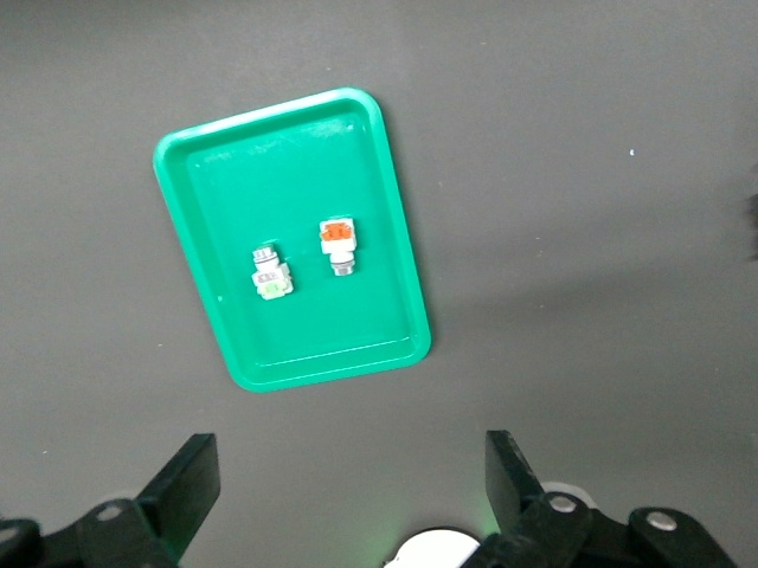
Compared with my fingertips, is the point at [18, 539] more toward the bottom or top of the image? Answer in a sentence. The point at [18, 539] is closer to the bottom edge than the fingertips.
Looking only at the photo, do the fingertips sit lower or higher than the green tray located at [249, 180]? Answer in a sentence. The fingertips are lower in the photo.
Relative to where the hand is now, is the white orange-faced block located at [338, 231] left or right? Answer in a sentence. With respect to the fingers, the white orange-faced block located at [338, 231] is located on the left.
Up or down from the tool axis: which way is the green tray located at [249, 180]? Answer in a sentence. In the end effector's frame, pointing straight at the green tray located at [249, 180] requires the gripper to move up.
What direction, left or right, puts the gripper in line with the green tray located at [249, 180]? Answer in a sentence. The green tray located at [249, 180] is positioned to the gripper's left.
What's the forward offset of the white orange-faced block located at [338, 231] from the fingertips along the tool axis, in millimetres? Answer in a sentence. The forward distance from the fingertips along the tool axis to the white orange-faced block located at [338, 231] is 369 millimeters.
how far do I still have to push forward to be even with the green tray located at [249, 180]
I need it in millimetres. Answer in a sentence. The axial distance from the jaws to the green tray located at [249, 180] is 390 millimeters.
